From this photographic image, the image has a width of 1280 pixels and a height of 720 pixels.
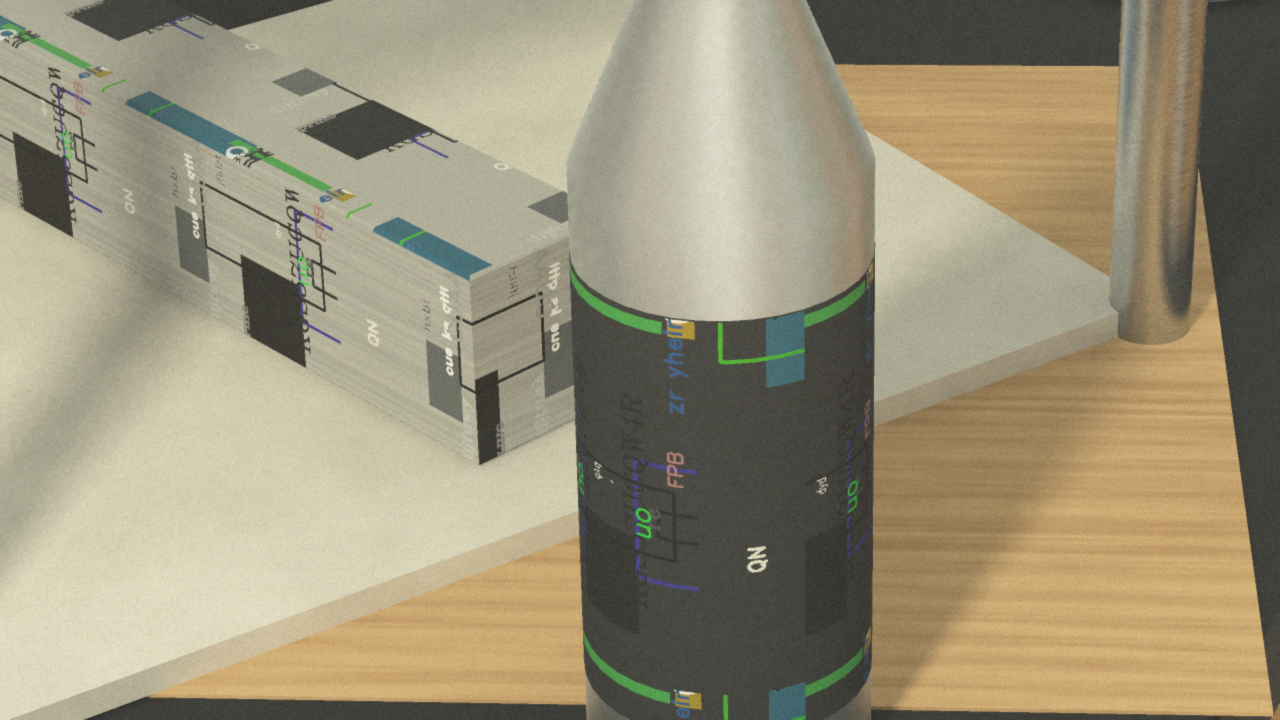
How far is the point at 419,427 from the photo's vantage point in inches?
31.69

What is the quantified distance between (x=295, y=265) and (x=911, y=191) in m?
0.158

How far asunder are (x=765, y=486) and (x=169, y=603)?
0.144m

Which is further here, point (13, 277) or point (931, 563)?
point (13, 277)

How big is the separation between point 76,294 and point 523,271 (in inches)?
5.12

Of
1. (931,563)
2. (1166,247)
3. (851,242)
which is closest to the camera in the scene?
(851,242)

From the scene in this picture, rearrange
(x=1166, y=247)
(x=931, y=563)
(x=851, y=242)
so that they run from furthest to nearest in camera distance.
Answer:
(x=1166, y=247) > (x=931, y=563) > (x=851, y=242)

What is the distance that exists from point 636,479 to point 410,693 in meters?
0.087

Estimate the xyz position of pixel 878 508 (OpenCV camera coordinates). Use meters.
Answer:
(0.048, 0.030, 0.788)

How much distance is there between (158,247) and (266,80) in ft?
0.145

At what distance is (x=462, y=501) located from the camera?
78.3 centimetres

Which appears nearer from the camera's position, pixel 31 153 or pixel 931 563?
pixel 931 563

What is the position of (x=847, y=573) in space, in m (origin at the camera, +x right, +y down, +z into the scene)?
(0.037, 0.038, 0.688)

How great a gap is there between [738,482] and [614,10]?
341 mm

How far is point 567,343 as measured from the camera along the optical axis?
0.799 metres

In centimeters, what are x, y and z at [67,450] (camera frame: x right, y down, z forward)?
(-11.9, 1.9, 80.4)

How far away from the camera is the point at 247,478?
0.792 metres

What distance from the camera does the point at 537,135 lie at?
36.48 inches

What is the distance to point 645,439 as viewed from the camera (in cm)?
66.6

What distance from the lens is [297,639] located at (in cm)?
75.1

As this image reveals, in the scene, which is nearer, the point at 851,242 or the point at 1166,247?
the point at 851,242

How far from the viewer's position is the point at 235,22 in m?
1.003

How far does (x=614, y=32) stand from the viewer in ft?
3.204
